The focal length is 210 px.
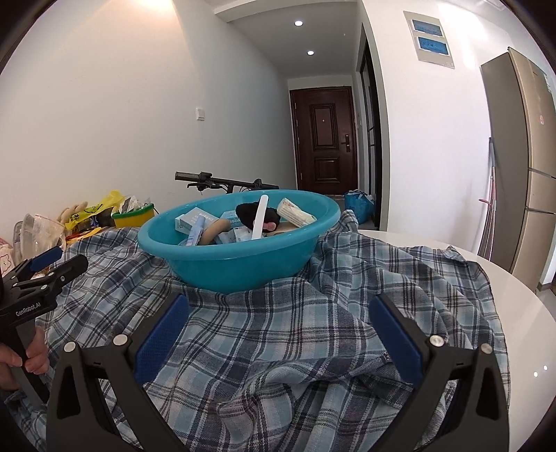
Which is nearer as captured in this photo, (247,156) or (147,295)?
(147,295)

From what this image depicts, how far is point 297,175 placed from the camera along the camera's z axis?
165.65 inches

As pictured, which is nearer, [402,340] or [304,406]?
[402,340]

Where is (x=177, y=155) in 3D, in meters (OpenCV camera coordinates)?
(-0.605, -0.466, 1.135)

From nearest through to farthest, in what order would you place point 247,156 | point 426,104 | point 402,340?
1. point 402,340
2. point 426,104
3. point 247,156

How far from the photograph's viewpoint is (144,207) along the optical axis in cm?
55.3

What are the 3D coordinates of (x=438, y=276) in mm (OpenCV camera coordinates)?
(238, 65, 246)

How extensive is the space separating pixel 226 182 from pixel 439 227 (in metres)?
1.552

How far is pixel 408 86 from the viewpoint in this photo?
1011 millimetres

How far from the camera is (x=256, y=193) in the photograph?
0.515 m

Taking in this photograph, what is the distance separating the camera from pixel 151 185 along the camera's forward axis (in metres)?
0.972

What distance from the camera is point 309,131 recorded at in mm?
3799

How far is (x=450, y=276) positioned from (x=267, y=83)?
3.116 metres

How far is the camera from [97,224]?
550 millimetres

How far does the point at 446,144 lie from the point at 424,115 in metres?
0.264

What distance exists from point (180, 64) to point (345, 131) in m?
3.358

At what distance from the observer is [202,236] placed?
0.340 m
